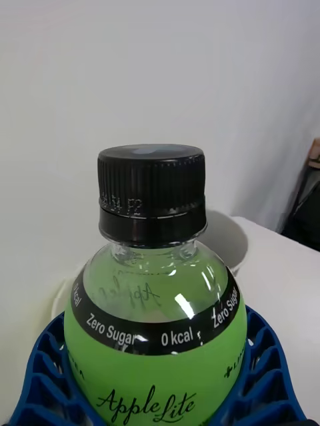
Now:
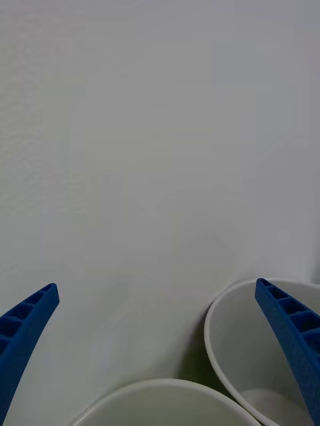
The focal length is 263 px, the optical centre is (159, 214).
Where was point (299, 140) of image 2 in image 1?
[218, 114]
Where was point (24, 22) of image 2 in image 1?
[53, 73]
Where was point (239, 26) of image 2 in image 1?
[170, 47]
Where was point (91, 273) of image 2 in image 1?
[83, 197]
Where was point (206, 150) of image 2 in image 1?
[148, 126]
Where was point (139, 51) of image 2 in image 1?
[108, 75]
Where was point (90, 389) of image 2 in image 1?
[82, 260]
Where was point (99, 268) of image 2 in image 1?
[87, 194]
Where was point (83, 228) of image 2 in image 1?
[79, 173]
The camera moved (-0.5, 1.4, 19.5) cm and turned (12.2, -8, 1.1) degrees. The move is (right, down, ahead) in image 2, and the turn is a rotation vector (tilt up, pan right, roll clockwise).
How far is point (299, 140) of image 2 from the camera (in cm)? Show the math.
In image 1: (218, 114)
Lens distortion: small
Without the rotation = (218, 114) rotated by (-12.2, 8, -1.1) degrees = (252, 170)
Disparity in x = 252 − 299 = -47 px
Pixels from centre = 252 − 159 = 93 px
Depth = (focal length × move right − pixels from centre × move ahead) ÷ disparity = (263 × (-0.5) − 93 × 19.5) ÷ (-47) = (-131.5 − 1813.5) ÷ (-47) = -1945 ÷ (-47) = 41.4 cm
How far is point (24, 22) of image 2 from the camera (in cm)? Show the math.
In image 1: (53, 73)
Lens distortion: small
Without the rotation = (53, 73) rotated by (-12.2, 8, -1.1) degrees = (99, 144)
Disparity in y = 144 − 22 = 122 px
Pixels from centre = 144 − 214 = -70 px
Depth = (focal length × move down − pixels from centre × move ahead) ÷ disparity = (263 × 1.4 − (-70) × 19.5) ÷ 122 = (368.2 − (-1365)) ÷ 122 = 1733.2 ÷ 122 = 14.2 cm
